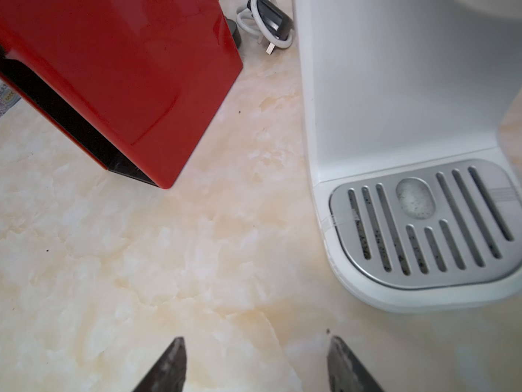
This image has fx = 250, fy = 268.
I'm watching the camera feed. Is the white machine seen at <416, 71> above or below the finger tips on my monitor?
The white machine seen at <416, 71> appears above the finger tips in the camera image.
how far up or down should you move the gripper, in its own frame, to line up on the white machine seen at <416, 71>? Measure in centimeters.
The gripper should go 9.2 centimeters up.
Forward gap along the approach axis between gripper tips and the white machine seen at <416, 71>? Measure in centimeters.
About 8.5 centimeters along the axis.
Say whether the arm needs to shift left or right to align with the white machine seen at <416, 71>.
Right.
